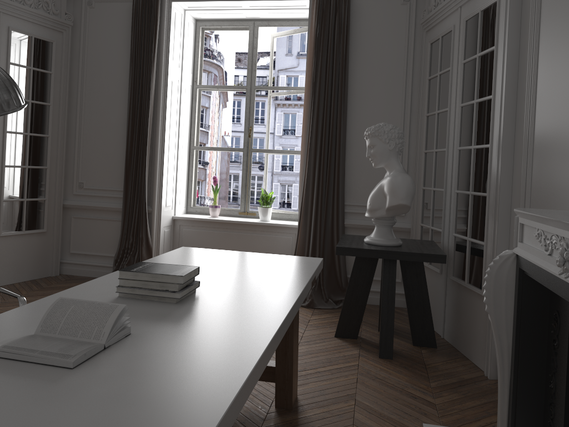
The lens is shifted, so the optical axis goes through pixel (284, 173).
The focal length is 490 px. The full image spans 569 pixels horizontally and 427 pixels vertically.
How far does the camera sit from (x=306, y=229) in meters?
4.84

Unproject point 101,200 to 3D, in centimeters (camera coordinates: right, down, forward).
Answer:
(-200, 30, 538)

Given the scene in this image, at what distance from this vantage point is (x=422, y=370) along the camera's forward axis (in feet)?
10.6

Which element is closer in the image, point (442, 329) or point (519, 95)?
point (519, 95)

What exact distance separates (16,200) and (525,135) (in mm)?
4573

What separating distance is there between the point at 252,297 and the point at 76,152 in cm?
414

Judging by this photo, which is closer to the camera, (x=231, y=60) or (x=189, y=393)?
(x=189, y=393)

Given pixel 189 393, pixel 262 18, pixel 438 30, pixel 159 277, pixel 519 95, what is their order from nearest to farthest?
pixel 189 393
pixel 159 277
pixel 519 95
pixel 438 30
pixel 262 18

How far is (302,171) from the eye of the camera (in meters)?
4.86

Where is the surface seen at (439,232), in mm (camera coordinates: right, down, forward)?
(1292, 491, 4085)

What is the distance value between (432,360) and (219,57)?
660 cm

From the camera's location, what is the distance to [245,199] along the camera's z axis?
5.78m

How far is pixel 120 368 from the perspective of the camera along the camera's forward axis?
4.02ft

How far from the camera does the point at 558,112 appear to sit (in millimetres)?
2713

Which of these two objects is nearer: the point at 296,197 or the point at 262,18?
the point at 262,18

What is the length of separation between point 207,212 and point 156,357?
457cm

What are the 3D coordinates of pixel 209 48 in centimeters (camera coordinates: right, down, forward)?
(-133, -221, 867)

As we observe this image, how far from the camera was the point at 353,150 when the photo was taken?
16.0 ft

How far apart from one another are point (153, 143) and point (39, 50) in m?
1.47

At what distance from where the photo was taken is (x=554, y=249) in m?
1.84

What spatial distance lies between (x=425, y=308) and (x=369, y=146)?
4.21ft

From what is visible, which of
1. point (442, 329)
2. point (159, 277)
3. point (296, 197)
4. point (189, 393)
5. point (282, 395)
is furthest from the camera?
point (296, 197)

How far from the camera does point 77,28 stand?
17.8ft
